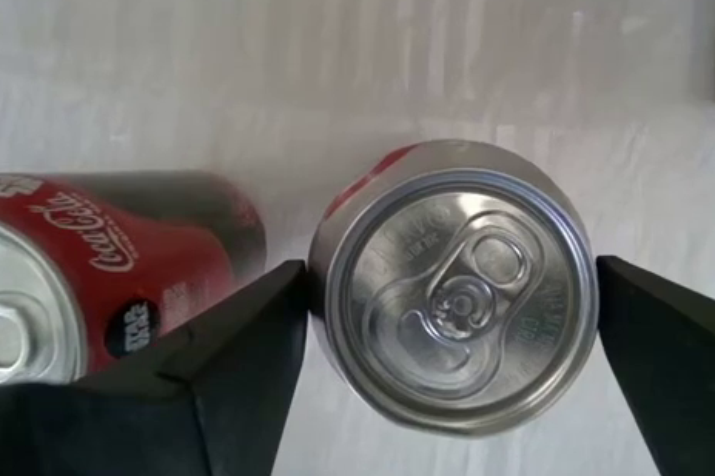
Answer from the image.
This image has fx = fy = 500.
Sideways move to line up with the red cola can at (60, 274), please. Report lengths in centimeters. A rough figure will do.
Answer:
7 centimeters left
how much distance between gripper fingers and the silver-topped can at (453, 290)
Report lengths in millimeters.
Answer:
13 millimeters
